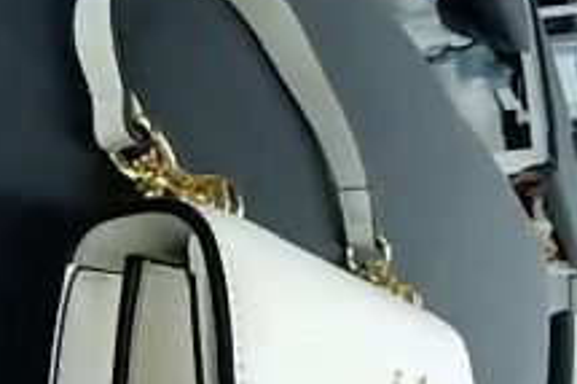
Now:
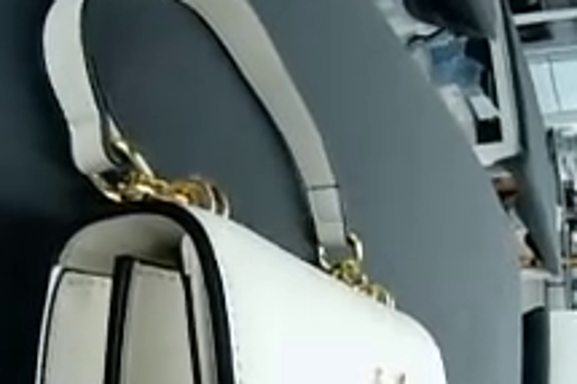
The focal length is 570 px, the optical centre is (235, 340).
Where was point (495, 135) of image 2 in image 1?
[524, 139]
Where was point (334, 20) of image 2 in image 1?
[400, 106]
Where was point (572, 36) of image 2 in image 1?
out of view
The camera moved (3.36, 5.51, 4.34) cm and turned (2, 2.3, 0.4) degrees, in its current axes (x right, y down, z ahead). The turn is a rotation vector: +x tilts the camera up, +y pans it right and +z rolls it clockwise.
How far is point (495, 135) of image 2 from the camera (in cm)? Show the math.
In image 1: (524, 139)
Lens distortion: too large to triangulate
Depth by eye ~ 155.9 cm
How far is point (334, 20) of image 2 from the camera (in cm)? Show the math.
In image 1: (400, 106)
Lens distortion: too large to triangulate
Depth by eye ~ 30.9 cm
